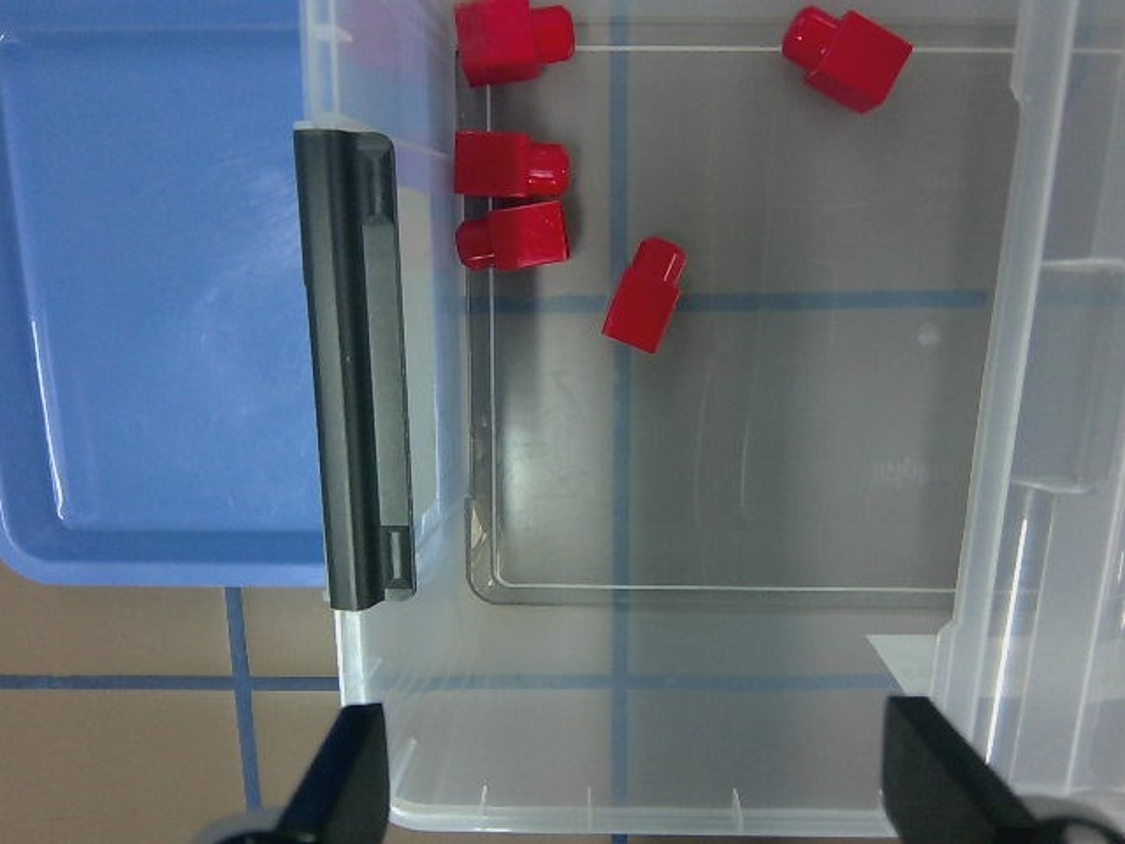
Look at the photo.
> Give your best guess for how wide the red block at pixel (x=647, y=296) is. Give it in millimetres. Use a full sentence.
To fit around the red block at pixel (x=647, y=296), the fingers should spread 33 millimetres.
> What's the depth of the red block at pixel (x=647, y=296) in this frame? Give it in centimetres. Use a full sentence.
From the viewpoint of this photo, the red block at pixel (x=647, y=296) is 41.8 centimetres away.
